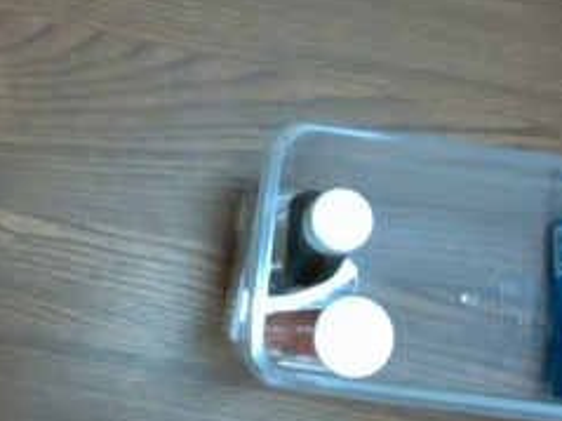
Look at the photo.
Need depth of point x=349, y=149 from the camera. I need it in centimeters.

42.0

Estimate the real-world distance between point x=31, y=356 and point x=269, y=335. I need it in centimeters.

14.0

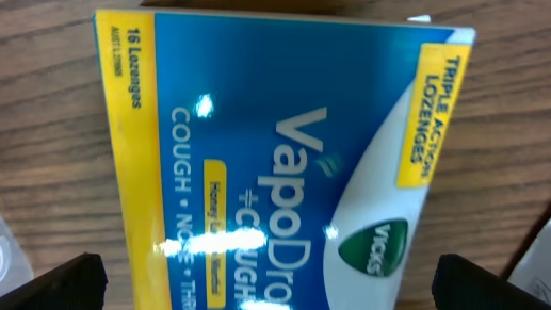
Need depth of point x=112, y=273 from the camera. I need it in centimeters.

13.6

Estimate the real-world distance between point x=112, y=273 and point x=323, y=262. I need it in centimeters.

9.0

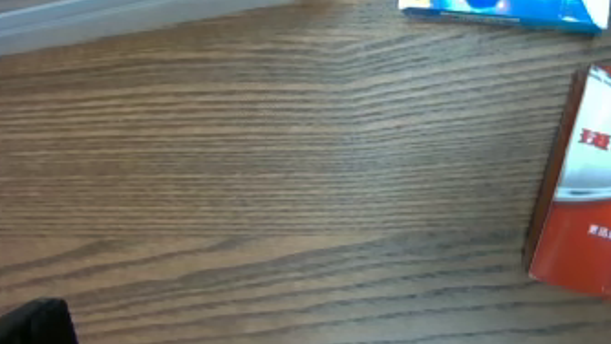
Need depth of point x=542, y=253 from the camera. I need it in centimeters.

23.0

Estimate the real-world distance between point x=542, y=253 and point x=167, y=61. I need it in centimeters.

19.6

